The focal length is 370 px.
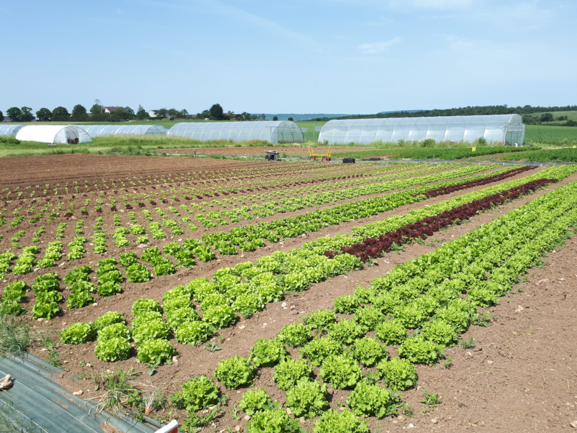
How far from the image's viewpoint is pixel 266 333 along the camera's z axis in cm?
704

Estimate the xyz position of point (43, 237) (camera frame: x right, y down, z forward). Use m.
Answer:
(-8.82, 0.77, 13.22)

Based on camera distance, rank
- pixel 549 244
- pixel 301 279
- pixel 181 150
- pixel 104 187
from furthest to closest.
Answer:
pixel 181 150
pixel 104 187
pixel 549 244
pixel 301 279

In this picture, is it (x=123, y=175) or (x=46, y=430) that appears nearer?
(x=46, y=430)

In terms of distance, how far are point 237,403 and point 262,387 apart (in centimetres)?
46

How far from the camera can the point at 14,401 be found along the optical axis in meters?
5.21

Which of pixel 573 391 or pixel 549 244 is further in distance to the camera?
pixel 549 244

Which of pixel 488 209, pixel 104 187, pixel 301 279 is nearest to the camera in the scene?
pixel 301 279

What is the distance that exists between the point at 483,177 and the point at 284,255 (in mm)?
21531

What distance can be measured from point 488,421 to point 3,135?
8367 centimetres

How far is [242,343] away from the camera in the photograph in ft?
22.1

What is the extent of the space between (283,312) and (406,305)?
258 centimetres

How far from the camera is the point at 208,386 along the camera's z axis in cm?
530

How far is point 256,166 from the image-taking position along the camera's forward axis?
36.1 m

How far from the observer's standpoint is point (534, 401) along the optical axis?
16.5 feet

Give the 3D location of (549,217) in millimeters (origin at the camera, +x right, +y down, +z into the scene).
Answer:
(9786, 42, 13632)

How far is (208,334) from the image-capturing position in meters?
6.98

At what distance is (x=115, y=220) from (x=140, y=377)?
10357 mm

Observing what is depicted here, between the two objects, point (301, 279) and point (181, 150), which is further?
point (181, 150)

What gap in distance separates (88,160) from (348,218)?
3659cm

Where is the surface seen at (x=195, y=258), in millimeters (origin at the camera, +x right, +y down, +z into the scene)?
(-2826, 1269, 11068)

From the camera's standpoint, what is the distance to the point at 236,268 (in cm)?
957

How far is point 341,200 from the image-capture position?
19.3 metres
